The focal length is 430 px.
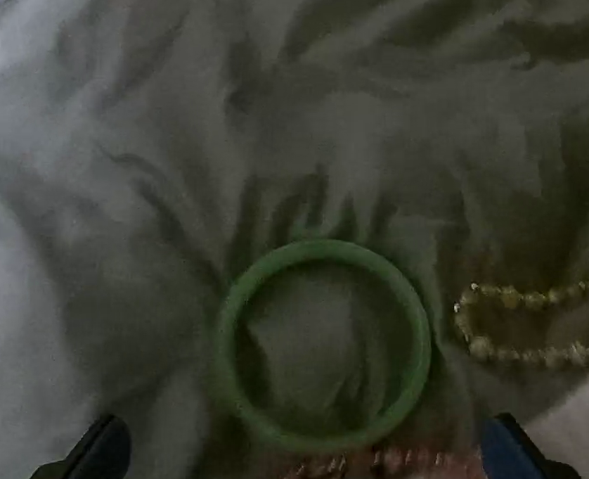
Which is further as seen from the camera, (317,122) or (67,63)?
(67,63)

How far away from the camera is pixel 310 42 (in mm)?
213

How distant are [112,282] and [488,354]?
0.441ft

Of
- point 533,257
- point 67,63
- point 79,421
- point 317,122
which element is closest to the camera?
point 79,421

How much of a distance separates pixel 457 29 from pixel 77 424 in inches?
10.09

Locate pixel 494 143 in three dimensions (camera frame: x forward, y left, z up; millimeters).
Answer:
(164, -82, 42)

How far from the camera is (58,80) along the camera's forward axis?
0.207 m

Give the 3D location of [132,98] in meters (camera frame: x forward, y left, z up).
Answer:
(0.195, 0.079, 0.071)

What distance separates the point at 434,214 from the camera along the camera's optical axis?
15.4 centimetres

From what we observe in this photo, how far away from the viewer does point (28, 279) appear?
13.9 cm

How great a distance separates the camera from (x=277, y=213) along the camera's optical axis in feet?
0.525

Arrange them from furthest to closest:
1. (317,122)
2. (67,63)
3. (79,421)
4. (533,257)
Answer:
(67,63)
(317,122)
(533,257)
(79,421)

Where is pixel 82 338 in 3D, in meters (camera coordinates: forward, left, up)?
(0.132, 0.072, -0.031)

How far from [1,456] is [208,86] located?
179mm

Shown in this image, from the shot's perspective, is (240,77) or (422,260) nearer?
(422,260)

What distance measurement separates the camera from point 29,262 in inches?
5.60

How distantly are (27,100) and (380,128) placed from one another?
0.619 feet

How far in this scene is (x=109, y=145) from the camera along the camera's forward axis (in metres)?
0.181

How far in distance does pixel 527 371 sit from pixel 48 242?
18.4cm

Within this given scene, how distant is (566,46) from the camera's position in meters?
0.199

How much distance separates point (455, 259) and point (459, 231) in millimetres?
11

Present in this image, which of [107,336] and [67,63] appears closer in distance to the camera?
[107,336]

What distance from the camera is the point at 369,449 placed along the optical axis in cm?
12.7
